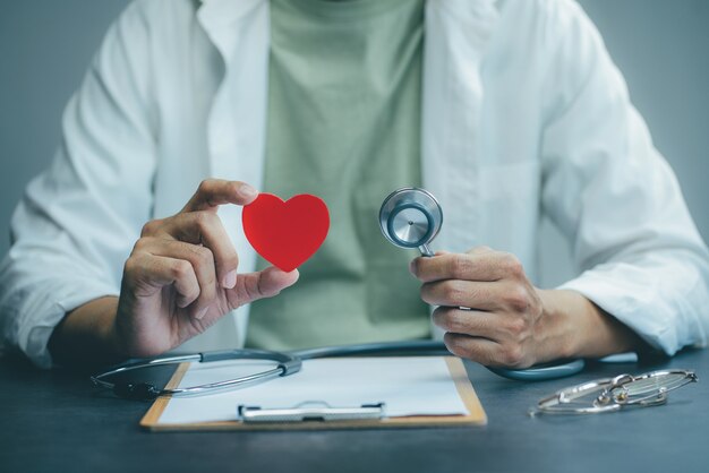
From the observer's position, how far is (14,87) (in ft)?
7.40

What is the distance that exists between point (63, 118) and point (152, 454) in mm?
1112

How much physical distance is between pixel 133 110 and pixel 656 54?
4.48ft

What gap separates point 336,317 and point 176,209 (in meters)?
0.40

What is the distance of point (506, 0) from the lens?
1.69 meters

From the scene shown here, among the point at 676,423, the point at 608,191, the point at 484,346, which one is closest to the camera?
the point at 676,423

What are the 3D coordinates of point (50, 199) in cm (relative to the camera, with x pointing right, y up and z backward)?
(-56, 7, -156)

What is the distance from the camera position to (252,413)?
2.65ft

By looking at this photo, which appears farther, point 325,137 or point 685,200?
point 685,200

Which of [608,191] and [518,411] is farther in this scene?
[608,191]

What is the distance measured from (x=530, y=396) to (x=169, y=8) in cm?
119

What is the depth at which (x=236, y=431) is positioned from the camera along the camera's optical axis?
805 mm

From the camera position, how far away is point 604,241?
1519 millimetres

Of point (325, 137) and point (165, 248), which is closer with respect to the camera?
point (165, 248)

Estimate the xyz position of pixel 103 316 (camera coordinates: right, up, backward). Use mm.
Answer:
(-363, -115, -1226)

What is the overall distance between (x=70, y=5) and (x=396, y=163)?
112cm

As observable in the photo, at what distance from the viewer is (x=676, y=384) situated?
98 cm

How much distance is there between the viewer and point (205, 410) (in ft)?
2.85

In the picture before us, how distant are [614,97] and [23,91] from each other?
1525 mm

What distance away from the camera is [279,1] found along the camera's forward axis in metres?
1.73

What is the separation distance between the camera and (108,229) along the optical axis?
159 centimetres

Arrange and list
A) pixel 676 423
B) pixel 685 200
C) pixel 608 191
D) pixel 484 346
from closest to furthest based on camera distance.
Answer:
pixel 676 423, pixel 484 346, pixel 608 191, pixel 685 200

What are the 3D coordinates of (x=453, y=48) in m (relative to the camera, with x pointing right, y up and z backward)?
(0.19, 0.36, -1.62)
